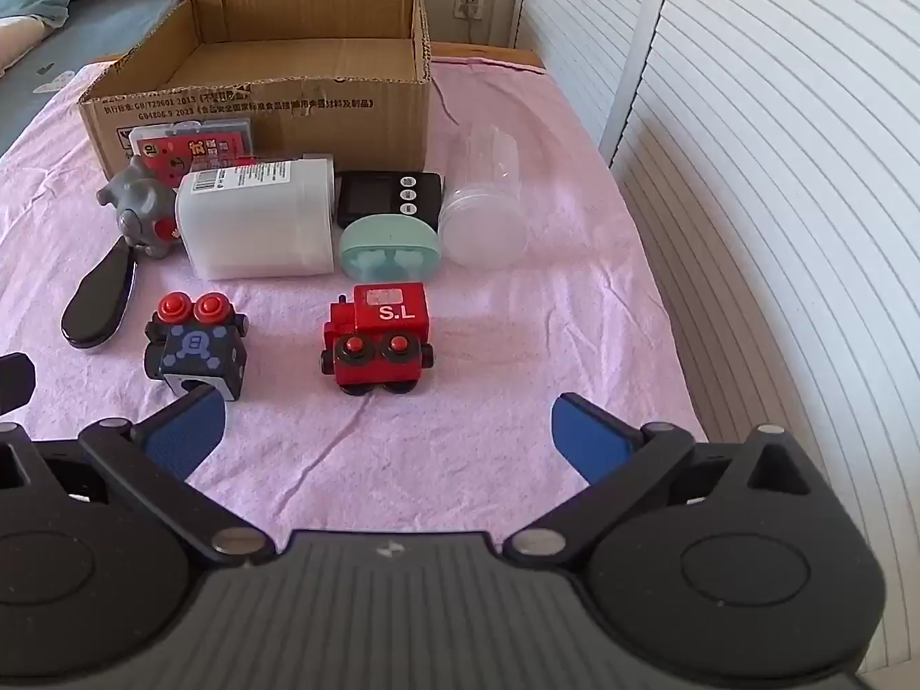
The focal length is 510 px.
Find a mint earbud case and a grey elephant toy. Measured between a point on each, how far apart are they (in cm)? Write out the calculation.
Mint earbud case: at (391, 249), depth ≈ 28.7 cm
Grey elephant toy: at (141, 208), depth ≈ 27.1 cm
Difference across the image ≈ 14.8 cm
Depth difference = 28.7 − 27.1 = 1.6 cm
Straight-line distance = √(difference across the image² + depth difference²) = √(14.8² + 1.6²) = 14.9 cm
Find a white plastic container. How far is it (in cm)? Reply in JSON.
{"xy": [261, 225], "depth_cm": 26.2}
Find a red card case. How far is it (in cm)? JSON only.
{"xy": [196, 143], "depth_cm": 31.9}
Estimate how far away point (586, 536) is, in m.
0.056
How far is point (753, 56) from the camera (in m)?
0.375
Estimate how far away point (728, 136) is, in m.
0.437
